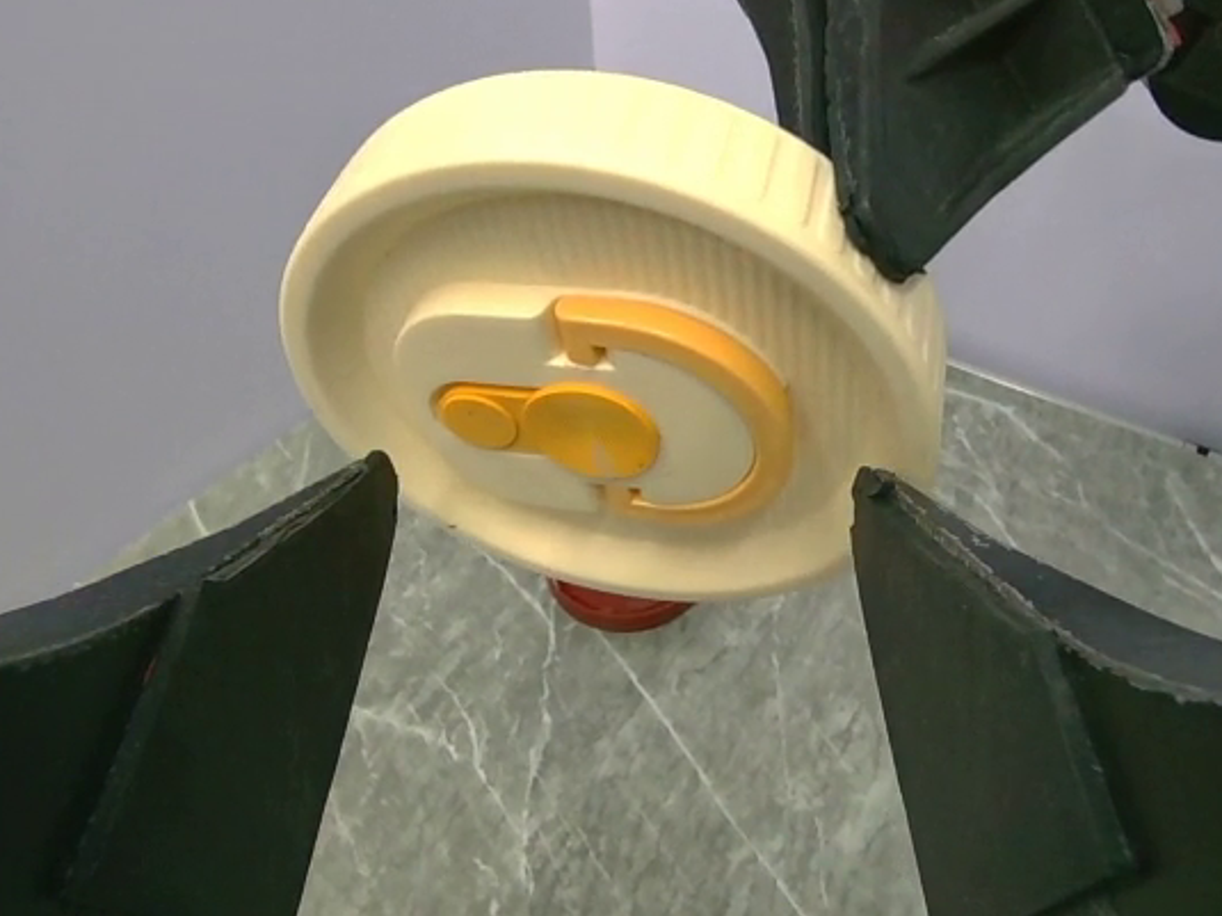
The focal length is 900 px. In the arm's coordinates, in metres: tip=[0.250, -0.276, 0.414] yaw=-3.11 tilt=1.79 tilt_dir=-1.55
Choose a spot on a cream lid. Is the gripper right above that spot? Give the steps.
Cream lid: at (615, 394)
Spot straight below the gripper: (621, 484)
Offset right in the image ~ 0.000 m
Offset up in the image ~ 0.006 m
Image right, in the arm's axes = (cos(yaw), sin(yaw)) = (cos(-3.11), sin(-3.11)) = (-1.000, -0.032)
Image up, in the arm's axes = (-sin(yaw), cos(yaw)) = (0.032, -1.000)
Move = offset right * image right + offset up * image up = 0.000 * (-1.000, -0.032) + 0.006 * (0.032, -1.000) = (0.000, -0.006) m
Goal = tip + move = (0.250, -0.276) + (0.000, -0.006) = (0.250, -0.282) m
Length of the move = sqrt(0.000**2 + (-0.006)**2) = 0.006 m
Lined up (within 0.02 m)? 0.006 < 0.02, so yes
